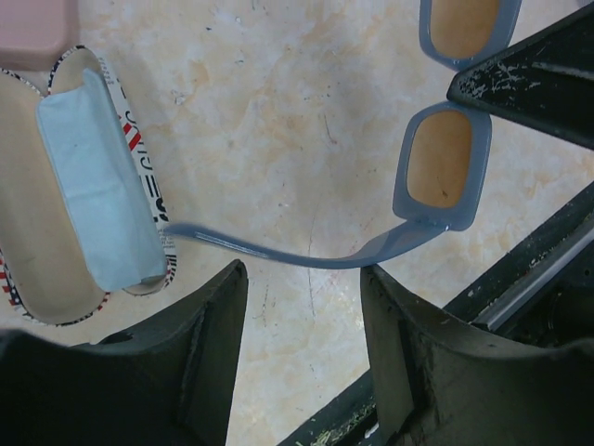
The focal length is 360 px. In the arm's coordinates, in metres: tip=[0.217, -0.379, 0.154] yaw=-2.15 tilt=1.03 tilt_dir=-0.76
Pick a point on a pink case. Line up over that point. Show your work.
Pink case: at (38, 28)
Going straight down, the gripper lands at: (253, 271)
Offset right in the image ≈ -0.144 m
Offset up in the image ≈ 0.149 m
Image right, in the arm's axes = (cos(yaw), sin(yaw)) = (cos(-2.15), sin(-2.15)) = (-0.547, -0.837)
Image up, in the arm's axes = (-sin(yaw), cos(yaw)) = (0.837, -0.547)
Move = offset right × image right + offset up × image up = -0.144 × (-0.547, -0.837) + 0.149 × (0.837, -0.547) = (0.203, 0.039) m
Target = tip + move = (0.217, -0.379) + (0.203, 0.039) = (0.420, -0.340) m
Distance to move = √(0.203² + 0.039²) = 0.207 m
Already lined up (within 0.02 m)? 0.207 ≥ 0.02, so no
